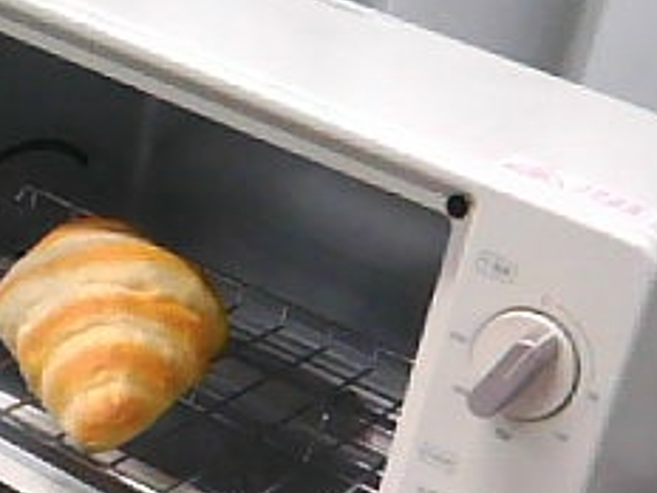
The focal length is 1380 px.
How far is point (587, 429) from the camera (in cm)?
43.6
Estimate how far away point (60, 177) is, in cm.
67.0
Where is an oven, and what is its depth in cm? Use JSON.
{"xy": [482, 267], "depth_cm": 43.8}
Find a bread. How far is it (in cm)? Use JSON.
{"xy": [111, 324], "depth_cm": 49.7}
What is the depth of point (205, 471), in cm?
55.1
